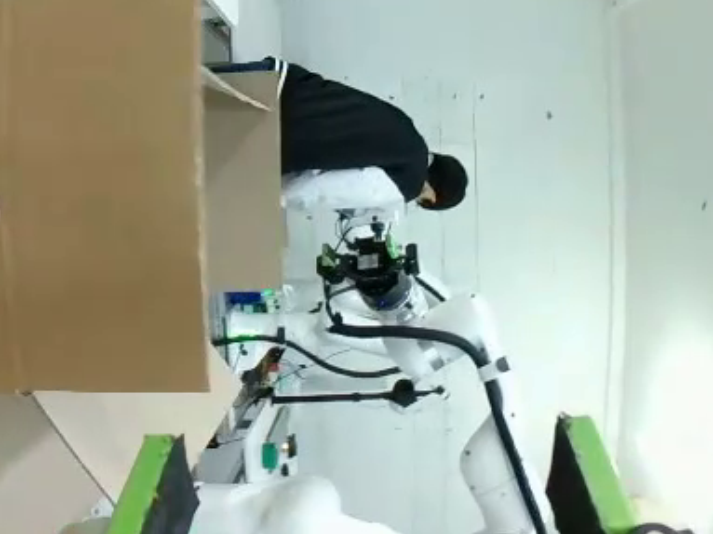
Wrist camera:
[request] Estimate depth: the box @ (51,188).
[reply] 0.369 meters
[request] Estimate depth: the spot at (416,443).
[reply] 3.242 meters
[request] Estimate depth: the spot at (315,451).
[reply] 3.298 meters
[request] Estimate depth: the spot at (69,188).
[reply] 0.370 meters
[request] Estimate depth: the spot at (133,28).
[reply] 0.358 meters
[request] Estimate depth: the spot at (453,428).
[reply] 3.207 meters
